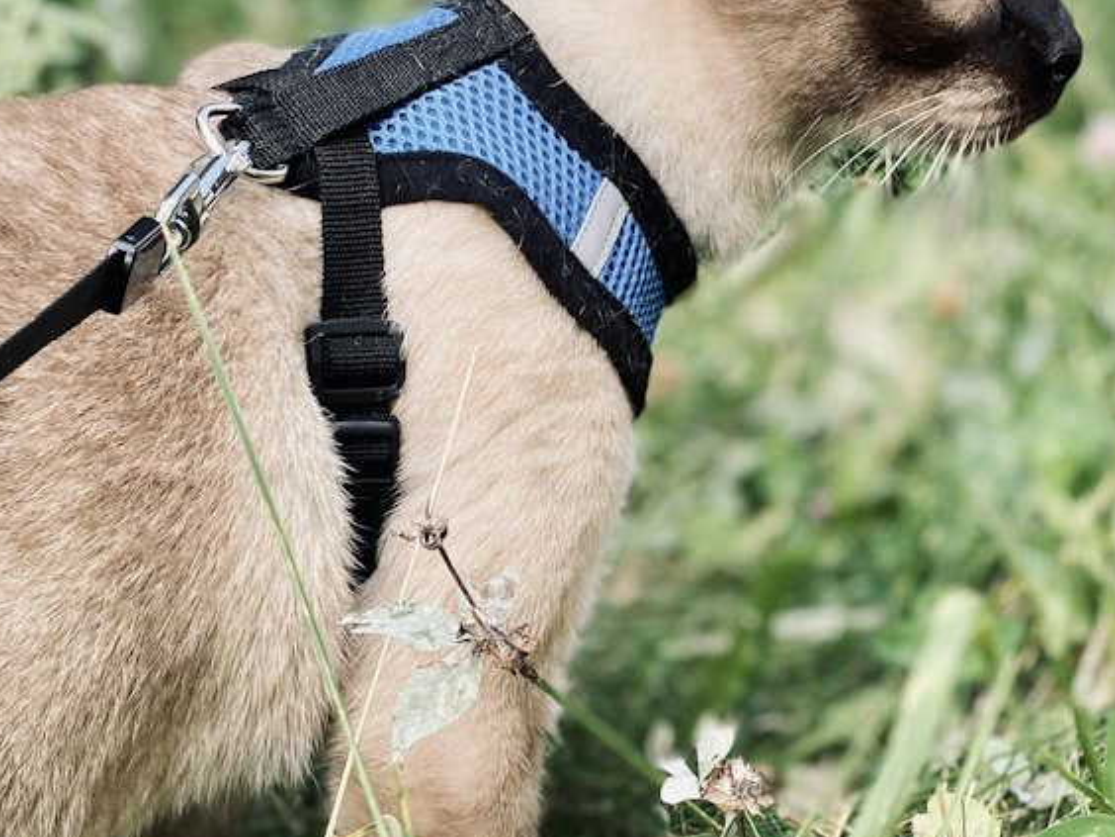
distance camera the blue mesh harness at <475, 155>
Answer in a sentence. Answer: From where the picture was taken, the blue mesh harness at <475, 155> is about 55.8 centimetres away.
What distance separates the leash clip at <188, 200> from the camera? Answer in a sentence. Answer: The range from the camera to the leash clip at <188, 200> is 51.3 centimetres.
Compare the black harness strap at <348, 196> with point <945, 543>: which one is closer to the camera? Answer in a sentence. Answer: Of the black harness strap at <348, 196> and point <945, 543>, the lower depth value goes to the black harness strap at <348, 196>.
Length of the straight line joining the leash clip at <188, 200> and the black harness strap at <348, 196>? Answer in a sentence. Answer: Going straight from the leash clip at <188, 200> to the black harness strap at <348, 196> covers 4.9 centimetres.
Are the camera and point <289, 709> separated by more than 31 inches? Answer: Nope
